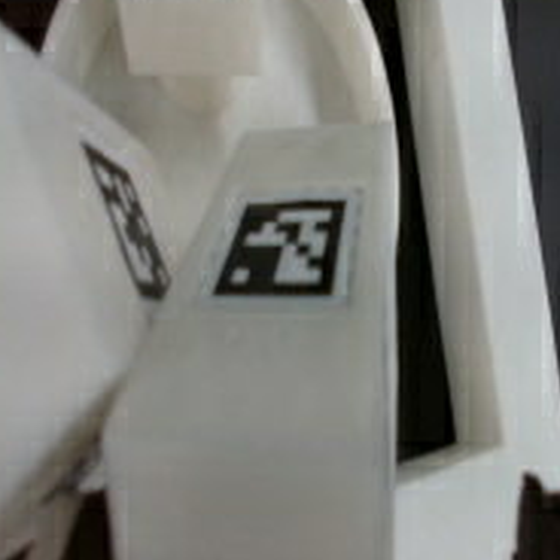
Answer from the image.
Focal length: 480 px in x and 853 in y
By what amount is the spot at pixel (409, 272) deeper than the spot at pixel (500, 257) (inches)? Leave out the unit.

1.1

Can you estimate how far the spot at pixel (409, 272) is from the spot at pixel (156, 281) (inches)? Leave out the unit.

3.7

How far into the scene is the spot at pixel (205, 403), counting from the camera (inches)? Leave out the unit.

2.4

